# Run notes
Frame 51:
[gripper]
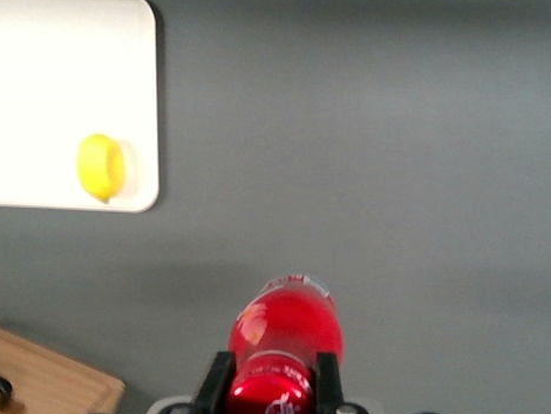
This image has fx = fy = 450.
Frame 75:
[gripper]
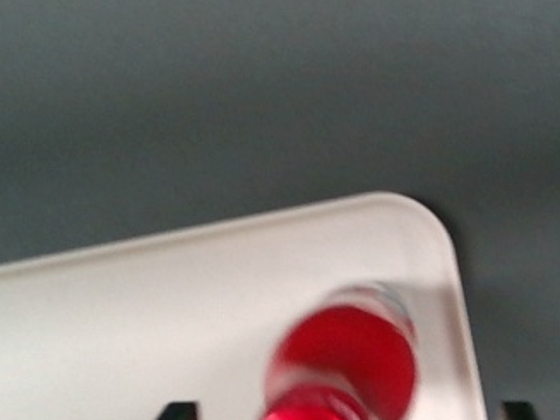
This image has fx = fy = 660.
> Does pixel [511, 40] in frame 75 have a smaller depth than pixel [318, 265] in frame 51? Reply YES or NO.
YES
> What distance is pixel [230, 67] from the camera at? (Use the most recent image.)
~33.7 centimeters
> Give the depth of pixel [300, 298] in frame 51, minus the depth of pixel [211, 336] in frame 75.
-15.5 centimeters
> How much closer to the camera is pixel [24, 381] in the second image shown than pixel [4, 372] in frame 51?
24.0 centimeters
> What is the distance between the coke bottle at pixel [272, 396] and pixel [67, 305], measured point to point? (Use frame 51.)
~58.8 centimeters
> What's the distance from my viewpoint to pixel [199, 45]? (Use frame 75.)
~33.9 centimeters
